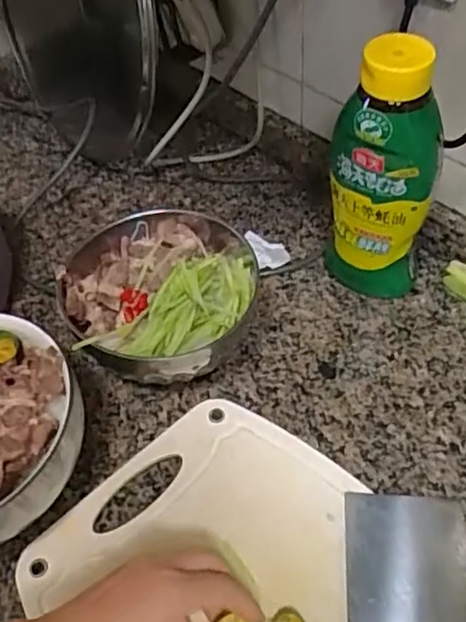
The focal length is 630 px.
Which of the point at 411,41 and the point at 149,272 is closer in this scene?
the point at 411,41

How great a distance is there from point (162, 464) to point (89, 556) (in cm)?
9.2

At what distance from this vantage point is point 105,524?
1.659ft

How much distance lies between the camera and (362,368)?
57.5 cm

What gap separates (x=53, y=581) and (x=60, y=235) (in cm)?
39.2

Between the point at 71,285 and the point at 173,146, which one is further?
the point at 173,146

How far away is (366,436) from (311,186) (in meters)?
0.338

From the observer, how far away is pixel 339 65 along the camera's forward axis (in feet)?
2.138

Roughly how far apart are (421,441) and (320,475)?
93 millimetres

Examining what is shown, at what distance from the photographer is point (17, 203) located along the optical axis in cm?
76.6

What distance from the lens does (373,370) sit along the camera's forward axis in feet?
1.879

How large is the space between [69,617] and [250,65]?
57.4 cm

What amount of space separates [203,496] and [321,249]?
29.5cm

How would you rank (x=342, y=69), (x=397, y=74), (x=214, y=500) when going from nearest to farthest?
(x=397, y=74) < (x=214, y=500) < (x=342, y=69)

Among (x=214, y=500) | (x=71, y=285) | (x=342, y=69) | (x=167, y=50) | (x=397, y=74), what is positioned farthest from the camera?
(x=167, y=50)

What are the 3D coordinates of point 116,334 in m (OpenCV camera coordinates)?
(-0.100, 0.021, 0.541)

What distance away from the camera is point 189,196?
745mm

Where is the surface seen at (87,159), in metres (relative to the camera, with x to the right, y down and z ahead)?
(-0.178, -0.185, 0.776)

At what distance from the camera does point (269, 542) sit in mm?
473

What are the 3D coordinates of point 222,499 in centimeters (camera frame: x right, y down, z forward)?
(-0.8, 15.2, 49.9)

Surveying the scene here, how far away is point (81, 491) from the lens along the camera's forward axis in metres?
0.525

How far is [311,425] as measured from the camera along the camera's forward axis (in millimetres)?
543

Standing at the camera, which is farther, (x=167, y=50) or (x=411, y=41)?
(x=167, y=50)
